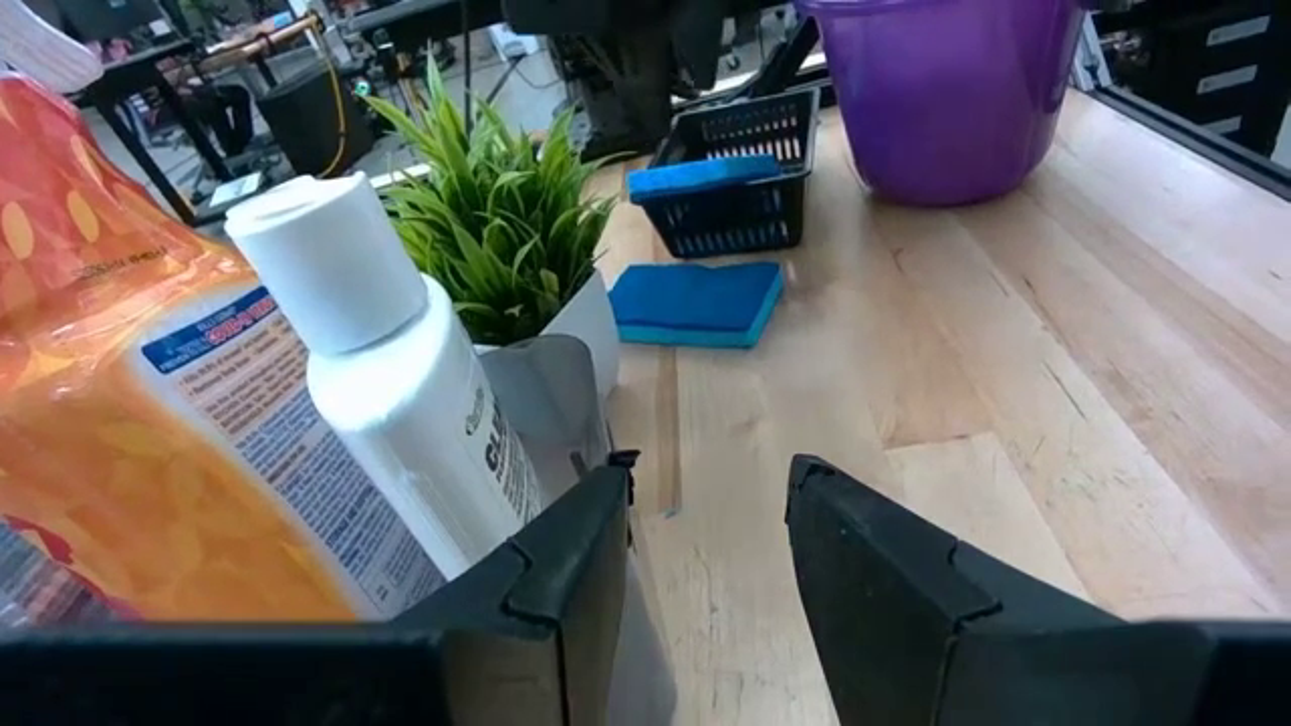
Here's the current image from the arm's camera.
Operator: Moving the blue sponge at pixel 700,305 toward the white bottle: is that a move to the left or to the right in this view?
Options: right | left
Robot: left
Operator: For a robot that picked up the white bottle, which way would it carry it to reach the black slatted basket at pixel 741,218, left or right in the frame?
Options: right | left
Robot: right
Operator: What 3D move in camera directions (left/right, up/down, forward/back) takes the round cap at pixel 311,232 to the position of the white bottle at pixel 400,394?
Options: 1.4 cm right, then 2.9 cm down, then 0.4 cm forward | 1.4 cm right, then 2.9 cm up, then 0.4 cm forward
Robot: 1.4 cm right, then 2.9 cm down, then 0.4 cm forward
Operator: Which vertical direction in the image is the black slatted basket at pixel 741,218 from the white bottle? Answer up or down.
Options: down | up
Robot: up
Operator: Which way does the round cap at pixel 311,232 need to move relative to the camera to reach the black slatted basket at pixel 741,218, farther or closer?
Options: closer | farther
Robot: farther
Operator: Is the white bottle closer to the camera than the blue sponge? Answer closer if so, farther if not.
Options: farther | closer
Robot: closer
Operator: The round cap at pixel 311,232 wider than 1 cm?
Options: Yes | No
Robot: Yes
